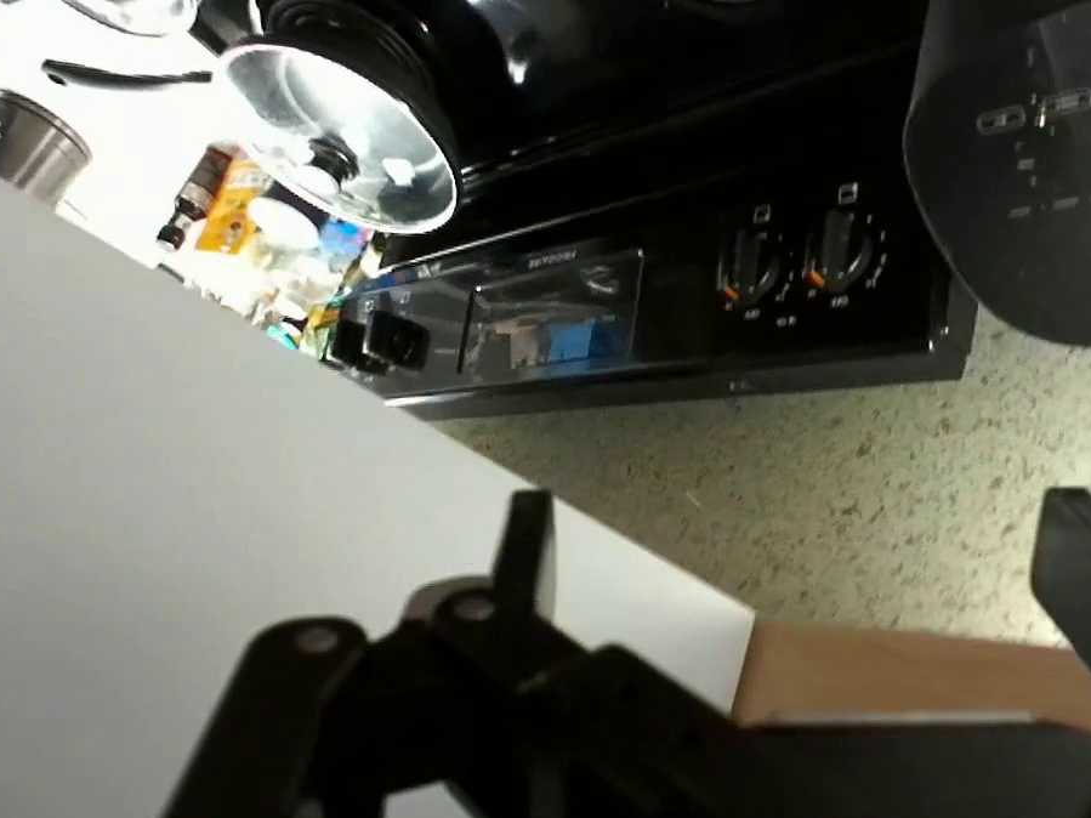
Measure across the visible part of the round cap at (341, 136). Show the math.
Physical size ≈ 24.3 cm
Edge pixels: (229, 104), (455, 169)
Size in pixels = √((455 - 229)² + (169 - 104)²) = 235 px
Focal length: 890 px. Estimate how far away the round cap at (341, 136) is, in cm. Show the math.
Depth = focal length × physical size / size in pixels = 890 × 24.3 / 235 = 92.0 cm
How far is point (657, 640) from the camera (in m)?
0.316
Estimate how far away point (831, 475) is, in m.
0.744
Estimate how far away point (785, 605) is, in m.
0.718
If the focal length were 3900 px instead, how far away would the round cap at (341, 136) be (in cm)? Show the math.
Depth = focal length × physical size / size in pixels = 3900 × 24.3 / 235 = 403.3 cm
